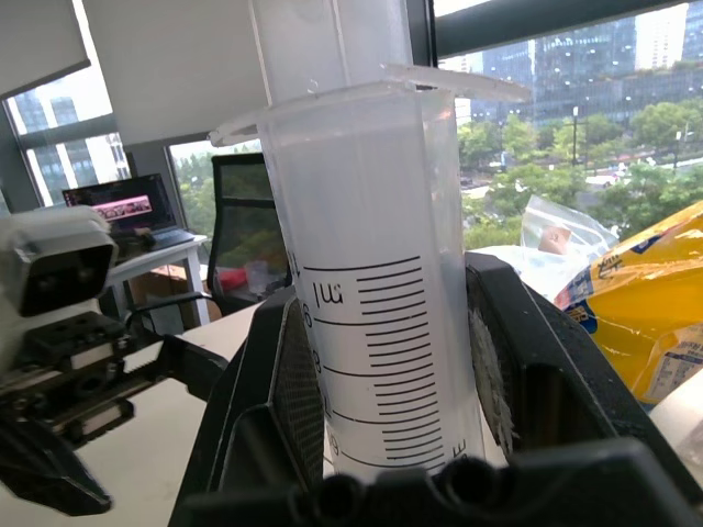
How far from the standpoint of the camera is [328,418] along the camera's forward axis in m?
0.10

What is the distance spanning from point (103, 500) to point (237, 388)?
10.7cm

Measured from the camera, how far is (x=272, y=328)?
82 mm

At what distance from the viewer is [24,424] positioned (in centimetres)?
15.4

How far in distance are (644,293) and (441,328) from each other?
234 mm

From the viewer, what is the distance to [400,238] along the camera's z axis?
0.249 feet

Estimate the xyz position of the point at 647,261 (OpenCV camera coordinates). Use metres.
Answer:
(0.185, -0.001, 0.266)

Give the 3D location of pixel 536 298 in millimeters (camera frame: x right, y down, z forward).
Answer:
(34, 6, 77)

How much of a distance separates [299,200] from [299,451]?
0.04 m

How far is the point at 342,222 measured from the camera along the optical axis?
0.08m

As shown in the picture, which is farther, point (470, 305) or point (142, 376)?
point (142, 376)

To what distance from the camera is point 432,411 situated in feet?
0.28

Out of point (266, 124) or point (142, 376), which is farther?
point (142, 376)

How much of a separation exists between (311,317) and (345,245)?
0.060 feet

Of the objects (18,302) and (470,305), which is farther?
(18,302)

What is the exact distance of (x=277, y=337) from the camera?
3.08 inches

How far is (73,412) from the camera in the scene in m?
0.18

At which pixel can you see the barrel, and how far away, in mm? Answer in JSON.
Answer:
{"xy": [374, 329], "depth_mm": 80}
